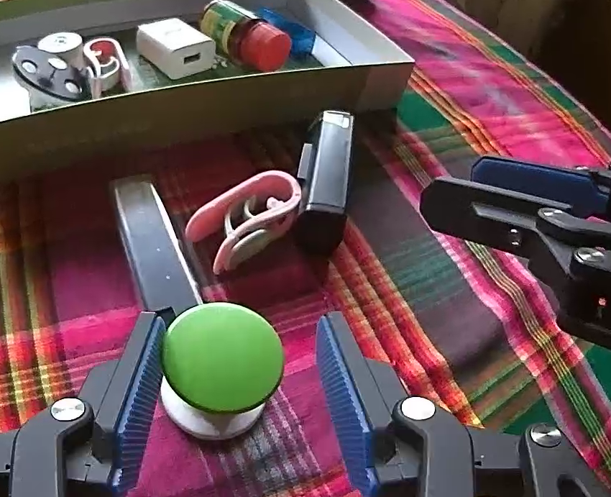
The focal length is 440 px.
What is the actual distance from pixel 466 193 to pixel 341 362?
0.238 ft

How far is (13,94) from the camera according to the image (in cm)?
19.6

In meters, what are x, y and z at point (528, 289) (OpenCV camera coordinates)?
(0.109, 0.021, 0.196)

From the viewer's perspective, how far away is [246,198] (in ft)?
0.57

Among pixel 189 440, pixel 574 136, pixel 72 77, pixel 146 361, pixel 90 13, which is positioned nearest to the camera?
pixel 146 361

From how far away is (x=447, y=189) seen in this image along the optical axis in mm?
141

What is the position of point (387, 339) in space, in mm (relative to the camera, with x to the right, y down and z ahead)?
(31, 35, 165)

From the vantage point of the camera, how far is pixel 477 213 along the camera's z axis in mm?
130

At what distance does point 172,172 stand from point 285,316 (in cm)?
8.4

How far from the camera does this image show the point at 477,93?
0.31 m

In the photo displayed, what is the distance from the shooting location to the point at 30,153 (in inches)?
6.15

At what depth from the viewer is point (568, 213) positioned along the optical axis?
0.11m

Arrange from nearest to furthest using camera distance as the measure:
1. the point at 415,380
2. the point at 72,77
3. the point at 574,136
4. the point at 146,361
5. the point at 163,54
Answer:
the point at 146,361
the point at 415,380
the point at 72,77
the point at 163,54
the point at 574,136

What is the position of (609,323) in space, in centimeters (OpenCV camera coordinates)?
(6.8, 1.8, 8.1)

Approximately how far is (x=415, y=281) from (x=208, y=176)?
0.335ft

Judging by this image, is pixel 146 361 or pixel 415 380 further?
pixel 415 380

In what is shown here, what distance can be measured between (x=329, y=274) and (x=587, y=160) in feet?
0.86

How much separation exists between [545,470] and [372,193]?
0.16m

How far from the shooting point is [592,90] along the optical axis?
33.39 inches

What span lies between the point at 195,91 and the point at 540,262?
0.15m

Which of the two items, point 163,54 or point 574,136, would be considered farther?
point 574,136

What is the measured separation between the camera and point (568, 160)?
11.34 inches
